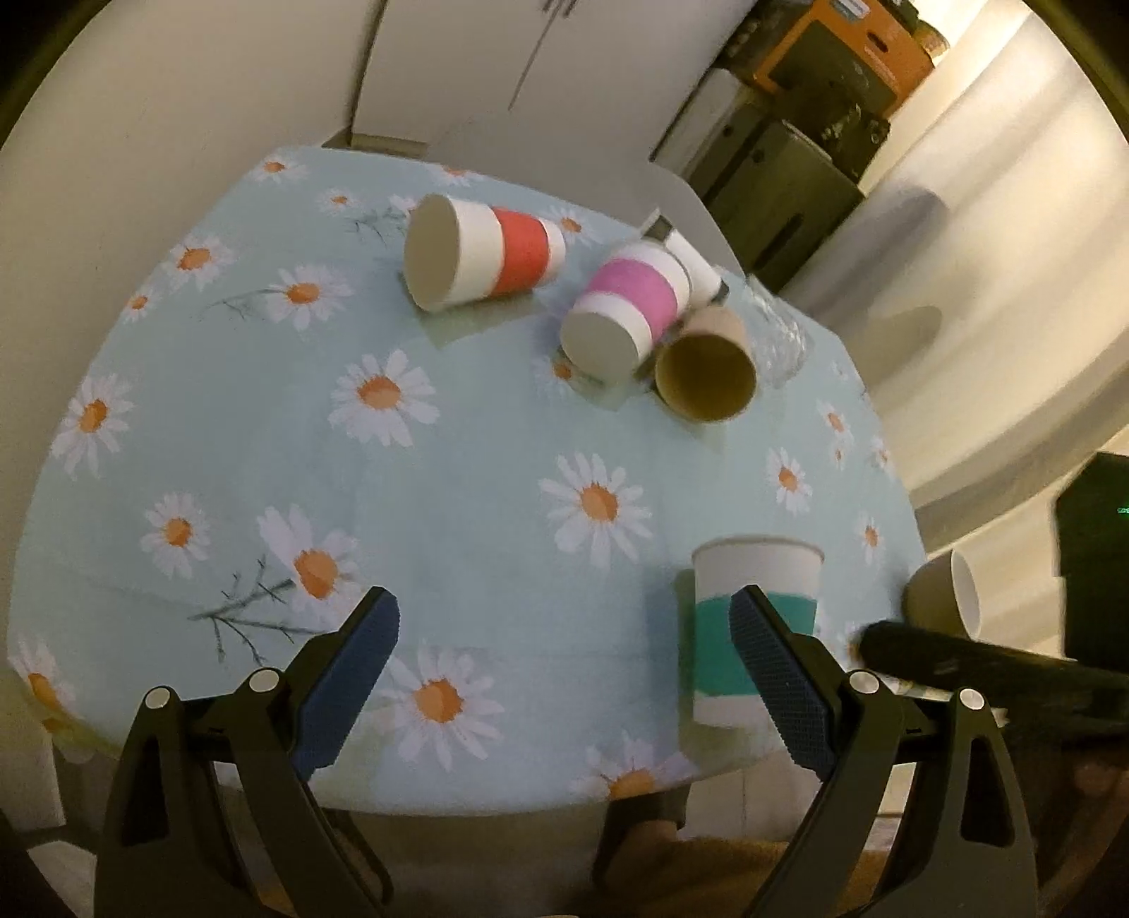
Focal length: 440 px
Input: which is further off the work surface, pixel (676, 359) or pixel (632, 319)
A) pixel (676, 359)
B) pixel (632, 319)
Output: B)
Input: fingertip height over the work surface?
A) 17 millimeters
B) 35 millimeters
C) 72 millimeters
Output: C)
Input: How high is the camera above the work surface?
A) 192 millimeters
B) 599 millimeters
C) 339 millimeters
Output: A)
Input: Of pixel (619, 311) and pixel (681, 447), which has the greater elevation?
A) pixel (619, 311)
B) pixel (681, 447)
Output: A)
